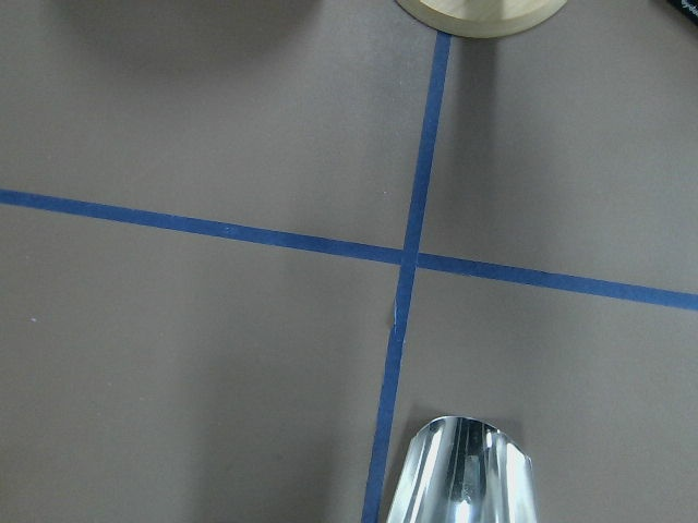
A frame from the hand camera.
Give me the range from the camera to the spot at (x=464, y=473). (Unit: millimetres)
304 millimetres
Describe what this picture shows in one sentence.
A grey surface is crossed by two blue lines, with a shiny silver object at the bottom and part of a round, pale object at the top.
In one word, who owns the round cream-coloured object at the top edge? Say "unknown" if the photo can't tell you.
Unknown
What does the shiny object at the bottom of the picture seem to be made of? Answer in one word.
Metal
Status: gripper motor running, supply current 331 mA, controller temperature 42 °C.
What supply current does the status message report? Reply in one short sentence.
The supply current is 331 mA.
What's the distance from my viewpoint to point (x=435, y=290)? (Unit: millimetres)
331 millimetres
